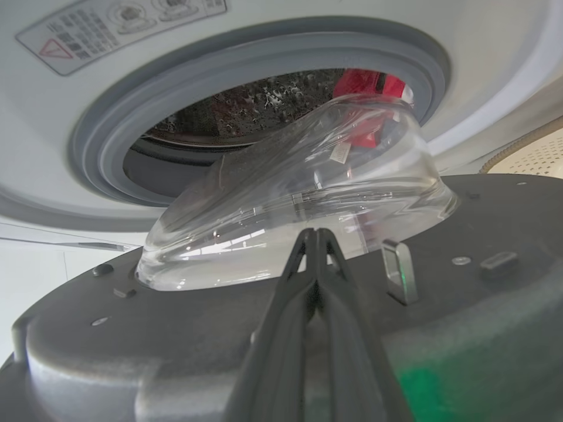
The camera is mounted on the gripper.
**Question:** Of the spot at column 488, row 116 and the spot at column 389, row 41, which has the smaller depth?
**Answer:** spot at column 389, row 41

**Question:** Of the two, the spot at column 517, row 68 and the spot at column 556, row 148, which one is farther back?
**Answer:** spot at column 556, row 148

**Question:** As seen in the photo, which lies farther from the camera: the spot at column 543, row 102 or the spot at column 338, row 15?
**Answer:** spot at column 543, row 102

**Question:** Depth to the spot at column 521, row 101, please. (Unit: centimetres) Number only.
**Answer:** 23.7

